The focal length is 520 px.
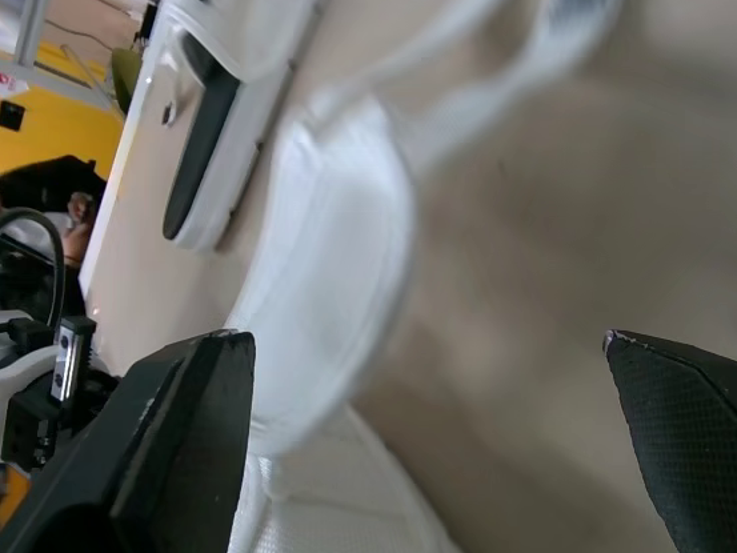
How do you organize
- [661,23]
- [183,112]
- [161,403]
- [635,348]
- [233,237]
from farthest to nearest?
[183,112] → [233,237] → [661,23] → [635,348] → [161,403]

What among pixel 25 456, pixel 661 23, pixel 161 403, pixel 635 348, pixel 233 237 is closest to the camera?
pixel 161 403

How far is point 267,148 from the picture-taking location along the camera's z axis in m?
0.322

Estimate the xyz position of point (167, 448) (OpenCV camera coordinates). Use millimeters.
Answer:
(-23, 20, 60)

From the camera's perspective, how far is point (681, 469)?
75 millimetres

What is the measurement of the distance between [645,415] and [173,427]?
0.074 meters

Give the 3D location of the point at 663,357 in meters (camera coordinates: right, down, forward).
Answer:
(0.047, 0.013, 0.081)

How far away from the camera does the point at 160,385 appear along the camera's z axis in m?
0.068

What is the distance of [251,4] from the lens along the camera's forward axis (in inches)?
11.29

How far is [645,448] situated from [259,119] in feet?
0.925

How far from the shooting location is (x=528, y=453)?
125 millimetres

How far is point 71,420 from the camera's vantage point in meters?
0.243

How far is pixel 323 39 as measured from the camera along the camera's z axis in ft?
0.969

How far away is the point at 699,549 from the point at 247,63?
30.0 cm

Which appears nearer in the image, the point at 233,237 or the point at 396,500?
the point at 396,500

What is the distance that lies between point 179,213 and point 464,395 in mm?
249

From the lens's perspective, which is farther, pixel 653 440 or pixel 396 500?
pixel 396 500

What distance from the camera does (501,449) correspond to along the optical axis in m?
0.133

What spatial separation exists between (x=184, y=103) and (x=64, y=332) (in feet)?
1.061

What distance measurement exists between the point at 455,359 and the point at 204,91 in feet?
0.915

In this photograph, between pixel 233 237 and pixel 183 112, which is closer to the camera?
pixel 233 237

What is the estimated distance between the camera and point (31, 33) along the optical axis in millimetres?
1014

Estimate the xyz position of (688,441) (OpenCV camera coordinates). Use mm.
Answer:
(46, 24, 73)
